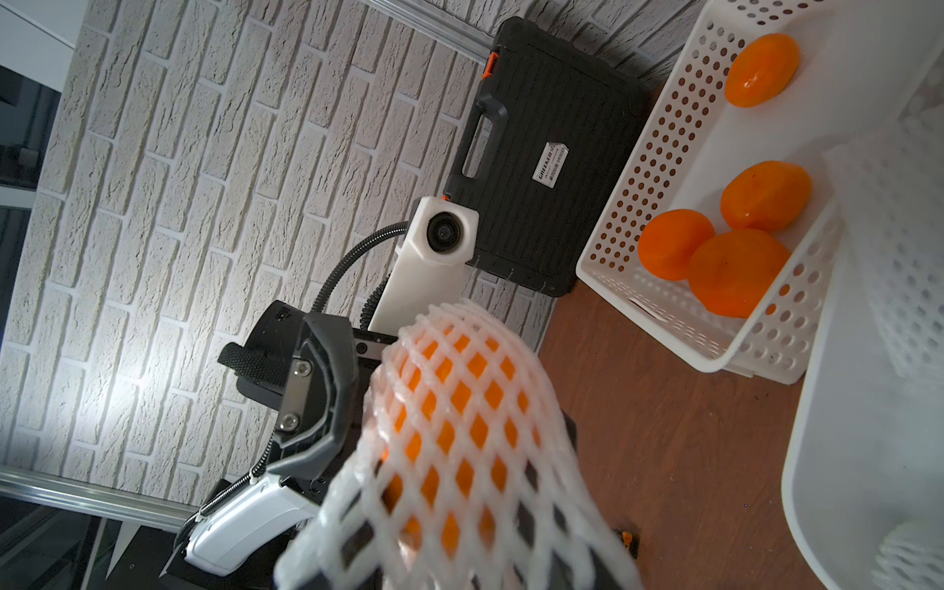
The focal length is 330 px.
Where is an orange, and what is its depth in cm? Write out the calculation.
Location: (765, 66)
Edge pixels: (741, 53), (783, 89)
Size in the image = sqrt((783 - 741)**2 + (89 - 53)**2) = 55 px
Physical size ~ 5.4 cm
Depth = focal length * physical size / size in the image = 330 * 5.4 / 55 = 32.4 cm
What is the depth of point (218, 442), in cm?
65.7
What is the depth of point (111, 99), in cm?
56.3
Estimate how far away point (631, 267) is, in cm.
46.0
